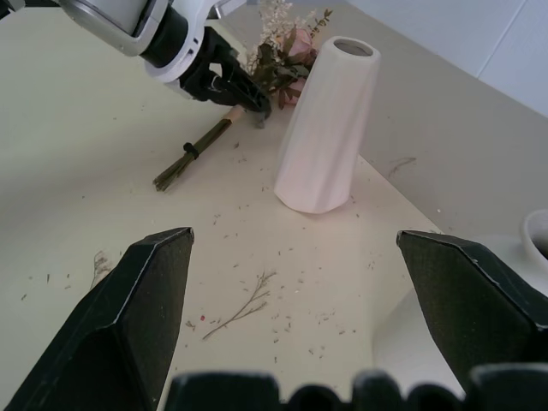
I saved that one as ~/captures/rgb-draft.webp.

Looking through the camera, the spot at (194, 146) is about 32.9 cm away.
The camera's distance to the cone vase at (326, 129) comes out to 25.5 cm.
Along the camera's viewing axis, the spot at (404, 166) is 38.8 cm out.
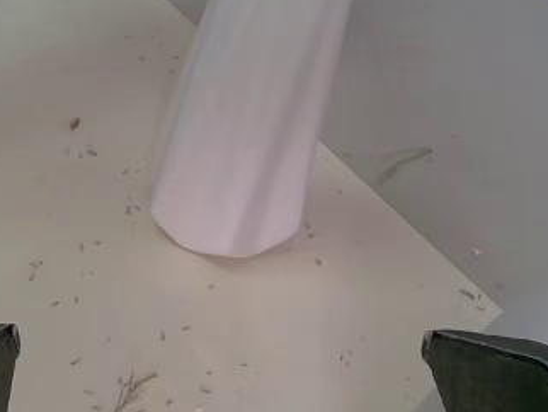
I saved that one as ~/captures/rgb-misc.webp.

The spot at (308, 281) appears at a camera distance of 31.7 cm.
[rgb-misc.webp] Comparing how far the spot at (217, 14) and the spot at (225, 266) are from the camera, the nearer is the spot at (217, 14).
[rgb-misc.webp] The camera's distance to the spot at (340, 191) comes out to 37.3 cm.
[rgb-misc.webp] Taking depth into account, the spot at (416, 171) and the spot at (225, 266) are 15.0 cm apart.
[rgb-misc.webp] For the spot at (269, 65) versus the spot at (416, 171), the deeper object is the spot at (416, 171).
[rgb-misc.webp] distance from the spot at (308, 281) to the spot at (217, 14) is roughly 12.7 cm
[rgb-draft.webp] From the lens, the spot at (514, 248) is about 14.7 cm away.
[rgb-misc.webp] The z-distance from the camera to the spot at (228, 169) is 27.9 cm.
